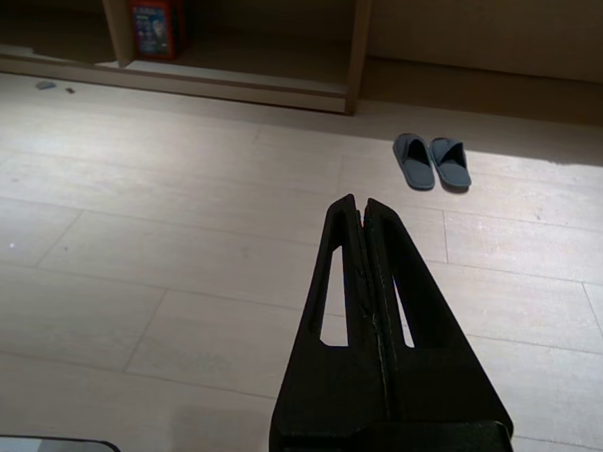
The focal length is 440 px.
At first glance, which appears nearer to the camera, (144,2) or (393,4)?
(144,2)

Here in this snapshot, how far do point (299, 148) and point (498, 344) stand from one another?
0.80 metres

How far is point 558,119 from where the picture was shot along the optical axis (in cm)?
154.0

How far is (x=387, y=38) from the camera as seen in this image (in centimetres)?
182.8

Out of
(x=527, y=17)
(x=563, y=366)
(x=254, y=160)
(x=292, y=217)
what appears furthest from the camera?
(x=527, y=17)

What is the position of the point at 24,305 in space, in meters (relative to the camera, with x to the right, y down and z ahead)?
(-0.552, 0.158, 0.906)

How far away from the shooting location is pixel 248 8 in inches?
71.76

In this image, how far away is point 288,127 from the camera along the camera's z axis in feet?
4.76

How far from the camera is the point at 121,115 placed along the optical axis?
1.47 m

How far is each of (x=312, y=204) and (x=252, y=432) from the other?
0.60 m

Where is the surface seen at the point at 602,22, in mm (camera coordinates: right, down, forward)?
(1168, -792, 1619)

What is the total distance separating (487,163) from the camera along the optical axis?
132.6 centimetres

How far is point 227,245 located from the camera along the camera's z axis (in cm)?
104.2

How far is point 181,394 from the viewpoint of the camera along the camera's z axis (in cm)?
77.3

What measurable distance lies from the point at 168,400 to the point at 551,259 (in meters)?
0.90

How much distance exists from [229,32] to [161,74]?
440 mm

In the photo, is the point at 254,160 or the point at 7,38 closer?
the point at 254,160

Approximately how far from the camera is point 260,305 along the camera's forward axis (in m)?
0.92

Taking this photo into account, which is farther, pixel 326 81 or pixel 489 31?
pixel 489 31

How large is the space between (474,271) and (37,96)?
4.948ft

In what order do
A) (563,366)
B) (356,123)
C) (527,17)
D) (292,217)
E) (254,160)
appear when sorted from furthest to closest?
(527,17) → (356,123) → (254,160) → (292,217) → (563,366)

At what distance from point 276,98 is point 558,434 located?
125.1 centimetres

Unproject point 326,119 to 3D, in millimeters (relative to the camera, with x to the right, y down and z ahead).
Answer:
(87, -361, 1488)
